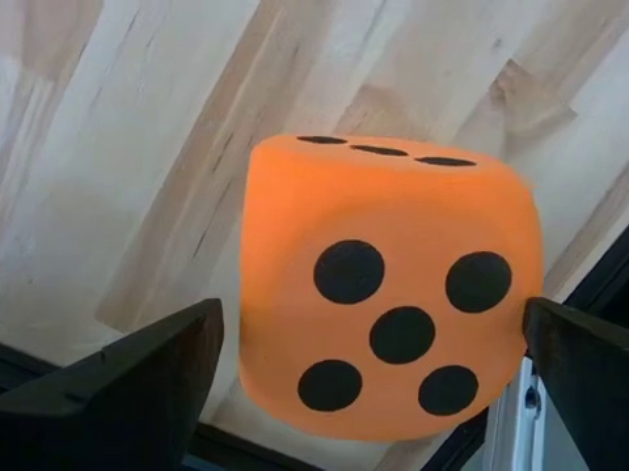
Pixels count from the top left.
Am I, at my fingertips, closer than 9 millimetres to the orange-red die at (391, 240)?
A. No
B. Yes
A
